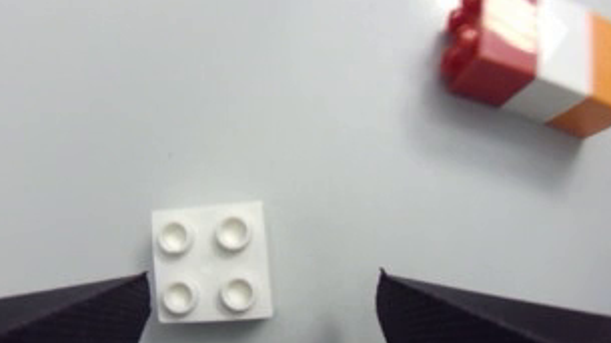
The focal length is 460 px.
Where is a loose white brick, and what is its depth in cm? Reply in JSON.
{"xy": [211, 261], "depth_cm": 11.8}
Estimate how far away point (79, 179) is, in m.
0.148
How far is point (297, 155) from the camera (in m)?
0.142
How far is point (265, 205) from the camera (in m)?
0.140
